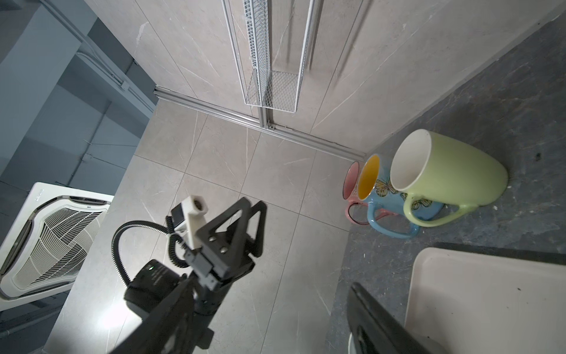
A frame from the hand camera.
Q1. Which way, leftward or rightward in the camera's view, must the blue mug seen at 378,193 be slid to knock into the handle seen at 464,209?
A1. rightward

Q2. Drawing a vertical divider line midway between the blue mug seen at 378,193 and the handle, which side of it is the handle on, left or right?
A2. right

Q3. Should a rope on the light green mug seen at 441,170 be pulled rightwards to centre it in the frame?
A3. no

Q4. Which horizontal direction in the image must a gripper holding the light green mug seen at 441,170 go to deliver it to the pink mug seen at 350,194, left or right?
A4. left

Q5. To make 'the handle is ___ the camera than the pink mug seen at 350,194' true, which would you put in the blank, closer to or farther from?
A5. closer to

